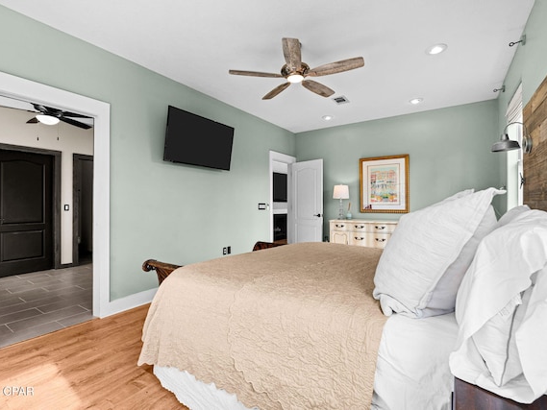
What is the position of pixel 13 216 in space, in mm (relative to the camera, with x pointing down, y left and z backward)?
(186, 4162, -4722)

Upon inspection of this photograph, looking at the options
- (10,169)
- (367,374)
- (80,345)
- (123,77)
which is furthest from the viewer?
(10,169)

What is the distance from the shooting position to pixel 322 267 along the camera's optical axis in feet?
6.28

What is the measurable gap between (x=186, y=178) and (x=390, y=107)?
3182 millimetres

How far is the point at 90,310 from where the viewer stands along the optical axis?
3008 mm

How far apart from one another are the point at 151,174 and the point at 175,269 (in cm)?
185

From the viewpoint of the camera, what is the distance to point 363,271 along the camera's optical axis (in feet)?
5.95

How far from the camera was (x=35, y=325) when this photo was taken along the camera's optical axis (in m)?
2.63

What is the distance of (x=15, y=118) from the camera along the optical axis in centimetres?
456

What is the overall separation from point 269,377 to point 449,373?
0.67m

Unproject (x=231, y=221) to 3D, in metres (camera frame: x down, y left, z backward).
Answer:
(0.25, 0.64, -4.47)

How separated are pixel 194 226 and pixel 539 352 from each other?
356cm

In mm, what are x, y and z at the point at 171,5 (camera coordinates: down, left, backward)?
(-1509, 769, -2229)

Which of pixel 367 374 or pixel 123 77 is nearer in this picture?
pixel 367 374

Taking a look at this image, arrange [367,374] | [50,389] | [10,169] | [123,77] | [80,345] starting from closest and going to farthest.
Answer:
1. [367,374]
2. [50,389]
3. [80,345]
4. [123,77]
5. [10,169]

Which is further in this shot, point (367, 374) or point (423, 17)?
point (423, 17)

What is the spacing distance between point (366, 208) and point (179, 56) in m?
3.73

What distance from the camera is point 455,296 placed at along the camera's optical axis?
1081 millimetres

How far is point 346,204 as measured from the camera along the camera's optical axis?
5.42 m

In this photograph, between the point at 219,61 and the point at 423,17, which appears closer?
the point at 423,17

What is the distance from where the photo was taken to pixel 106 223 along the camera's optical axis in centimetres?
286

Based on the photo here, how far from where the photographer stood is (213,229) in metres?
4.16

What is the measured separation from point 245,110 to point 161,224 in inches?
90.9
